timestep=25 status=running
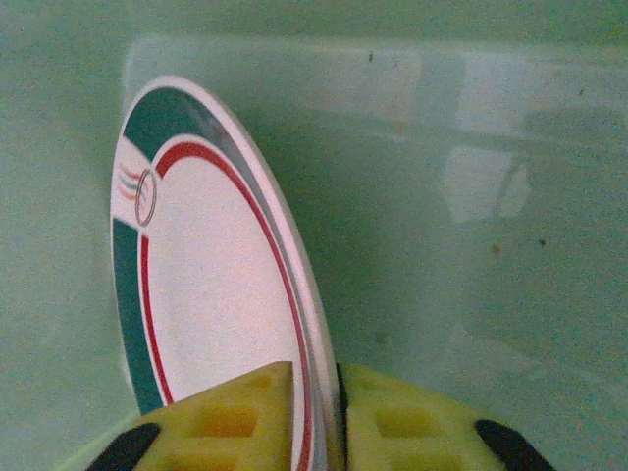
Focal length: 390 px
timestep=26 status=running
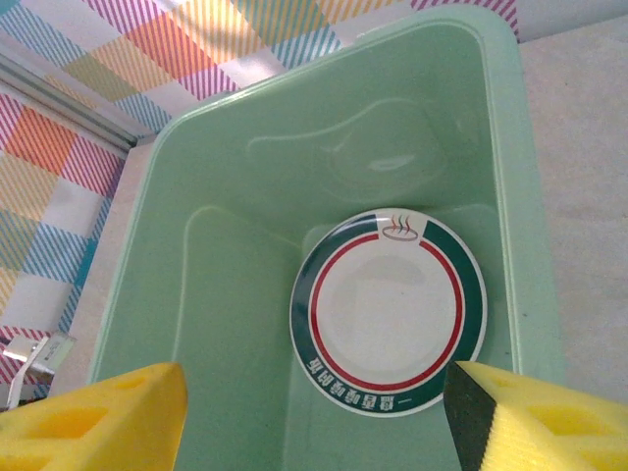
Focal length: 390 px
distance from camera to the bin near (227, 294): 12.5 inches
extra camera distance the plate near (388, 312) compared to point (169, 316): 2.6 inches
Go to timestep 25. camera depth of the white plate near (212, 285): 6.2 inches
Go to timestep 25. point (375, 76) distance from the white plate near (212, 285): 4.0 inches
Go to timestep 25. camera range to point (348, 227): 5.7 inches
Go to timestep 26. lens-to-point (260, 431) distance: 12.9 inches
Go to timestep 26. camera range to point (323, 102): 9.7 inches
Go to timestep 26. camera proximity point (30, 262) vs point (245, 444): Point (245, 444)
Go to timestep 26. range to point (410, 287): 13.2 inches
